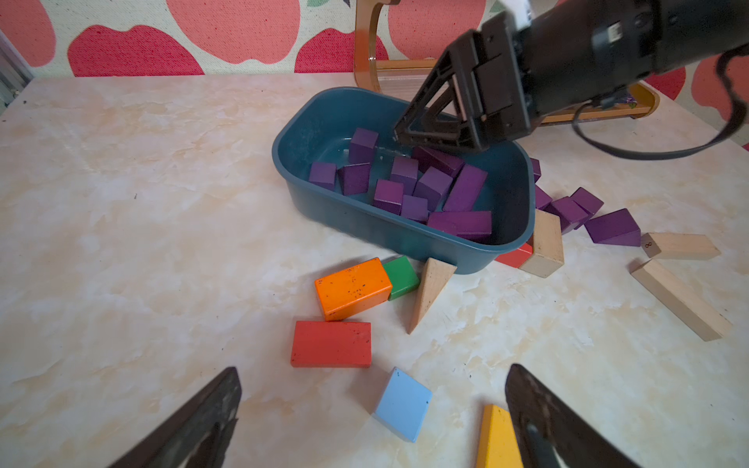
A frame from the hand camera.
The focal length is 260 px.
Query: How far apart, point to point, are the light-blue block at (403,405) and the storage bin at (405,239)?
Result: 0.118 meters
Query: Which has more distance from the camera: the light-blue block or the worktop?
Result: The worktop
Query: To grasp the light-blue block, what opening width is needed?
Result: 0.030 meters
